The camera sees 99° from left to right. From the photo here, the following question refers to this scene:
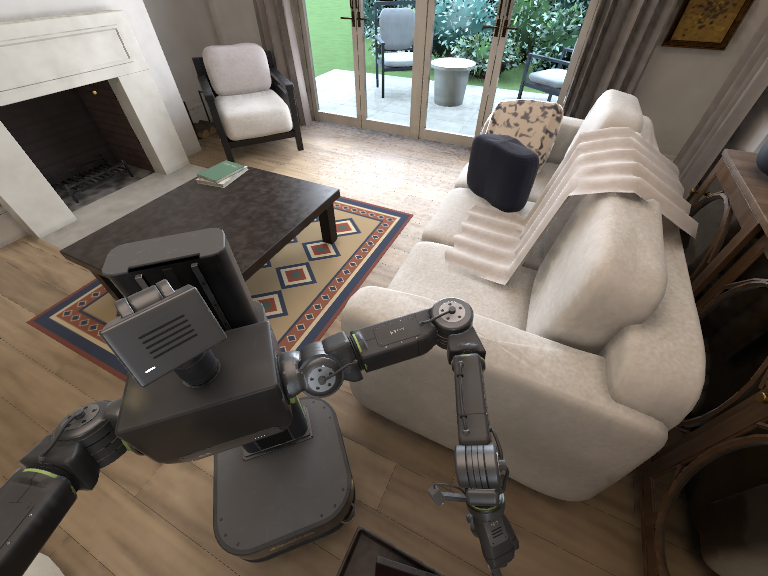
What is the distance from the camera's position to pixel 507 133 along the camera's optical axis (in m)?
2.164

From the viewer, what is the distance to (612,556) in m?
1.158

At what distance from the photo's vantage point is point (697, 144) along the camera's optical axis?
235.1cm

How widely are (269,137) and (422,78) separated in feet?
5.465

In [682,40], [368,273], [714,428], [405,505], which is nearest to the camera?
[714,428]

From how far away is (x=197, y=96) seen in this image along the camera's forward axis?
156.32 inches

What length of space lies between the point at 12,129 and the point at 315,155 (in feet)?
7.909

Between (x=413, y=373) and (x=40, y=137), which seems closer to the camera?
(x=413, y=373)

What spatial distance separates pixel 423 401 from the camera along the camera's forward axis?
1.195 meters

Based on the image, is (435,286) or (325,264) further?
(325,264)

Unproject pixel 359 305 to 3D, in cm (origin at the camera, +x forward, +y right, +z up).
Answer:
(107.8, -8.0, -5.7)

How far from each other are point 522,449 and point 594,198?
0.870 metres

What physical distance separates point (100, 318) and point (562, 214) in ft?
8.329

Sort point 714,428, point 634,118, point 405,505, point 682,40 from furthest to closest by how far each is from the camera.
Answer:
point 682,40 > point 634,118 > point 405,505 > point 714,428

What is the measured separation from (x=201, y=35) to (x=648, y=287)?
4986mm

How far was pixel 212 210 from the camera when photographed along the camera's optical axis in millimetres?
2007

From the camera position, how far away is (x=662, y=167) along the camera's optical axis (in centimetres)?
130.8

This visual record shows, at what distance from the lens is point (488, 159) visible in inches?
70.52

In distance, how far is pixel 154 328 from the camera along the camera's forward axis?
1.441 ft

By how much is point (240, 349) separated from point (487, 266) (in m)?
1.153

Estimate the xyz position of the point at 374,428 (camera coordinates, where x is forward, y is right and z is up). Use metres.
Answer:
(1.475, -0.042, -0.628)

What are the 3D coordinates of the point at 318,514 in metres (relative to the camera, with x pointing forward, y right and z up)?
(1.042, -0.207, -0.715)

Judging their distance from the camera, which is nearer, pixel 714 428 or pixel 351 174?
pixel 714 428
